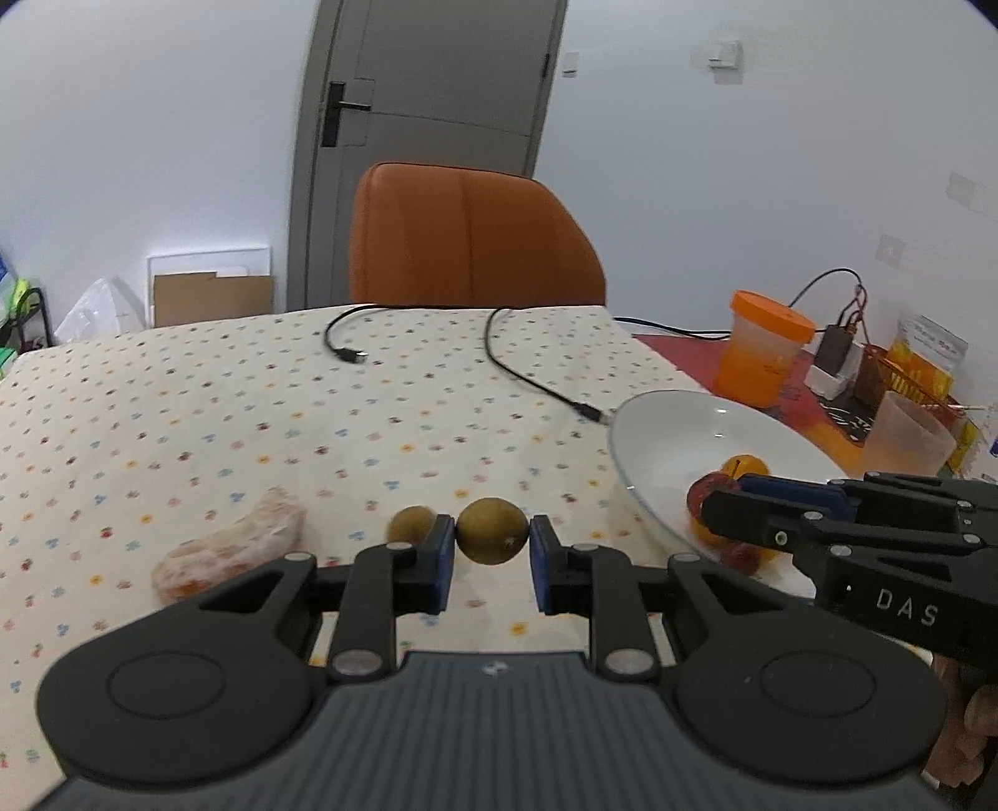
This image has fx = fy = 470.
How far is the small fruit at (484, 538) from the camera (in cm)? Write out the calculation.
True size ≈ 2.2 cm
Endpoints: (469, 557), (512, 505)
Size in pixels = √((512 - 469)² + (557 - 505)²) = 67 px
Depth = focal length × true size / size in pixels = 470 × 2.2 / 67 = 15.4 cm
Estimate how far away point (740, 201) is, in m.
0.87
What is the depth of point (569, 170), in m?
1.44
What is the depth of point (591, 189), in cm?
135.1
